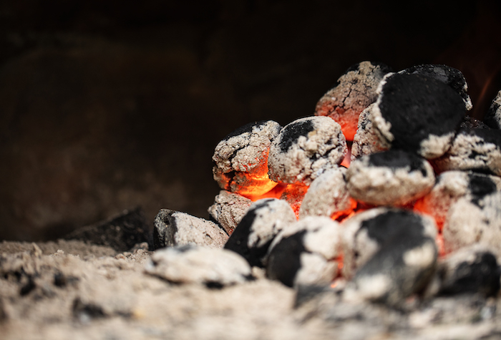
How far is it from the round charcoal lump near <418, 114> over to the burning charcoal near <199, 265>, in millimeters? Around 153 mm, point to point.
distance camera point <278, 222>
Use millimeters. 284 mm.
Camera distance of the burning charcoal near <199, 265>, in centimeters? About 24 cm.
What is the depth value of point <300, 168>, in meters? Maybe 0.31 m.
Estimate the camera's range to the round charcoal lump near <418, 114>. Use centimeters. That's 27 cm.
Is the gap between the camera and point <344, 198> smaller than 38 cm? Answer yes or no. Yes.
